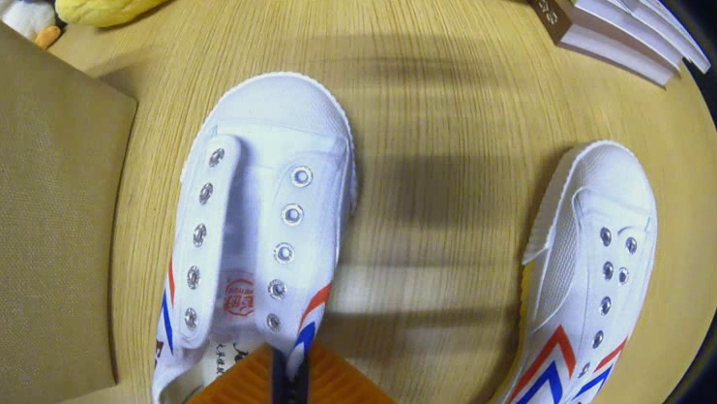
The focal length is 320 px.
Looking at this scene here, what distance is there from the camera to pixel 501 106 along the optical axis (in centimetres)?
16.7

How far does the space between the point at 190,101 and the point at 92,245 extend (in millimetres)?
132

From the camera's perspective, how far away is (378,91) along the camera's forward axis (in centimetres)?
17.4

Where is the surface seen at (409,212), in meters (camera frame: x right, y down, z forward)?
(0.026, 0.006, 0.160)

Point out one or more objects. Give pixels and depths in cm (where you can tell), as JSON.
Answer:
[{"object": "small toy bird", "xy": [20, 11]}, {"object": "fabric storage box", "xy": [9, 222]}, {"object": "round wooden table", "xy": [434, 106], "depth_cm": 17.0}]

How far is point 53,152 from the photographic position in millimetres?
116

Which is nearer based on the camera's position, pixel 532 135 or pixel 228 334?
pixel 228 334

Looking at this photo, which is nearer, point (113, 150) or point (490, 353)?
point (490, 353)

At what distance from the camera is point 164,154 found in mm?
178

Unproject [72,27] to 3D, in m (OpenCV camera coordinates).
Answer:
(-0.381, -0.305, 0.240)

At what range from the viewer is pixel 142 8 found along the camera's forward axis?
0.202 metres

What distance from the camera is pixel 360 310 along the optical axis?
15.2 centimetres

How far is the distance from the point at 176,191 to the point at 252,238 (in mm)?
78

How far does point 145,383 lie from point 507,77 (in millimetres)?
335

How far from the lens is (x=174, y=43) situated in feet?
0.656

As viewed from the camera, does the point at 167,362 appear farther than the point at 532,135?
No

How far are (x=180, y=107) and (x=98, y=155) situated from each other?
6.9cm

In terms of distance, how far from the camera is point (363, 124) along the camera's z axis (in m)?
0.171
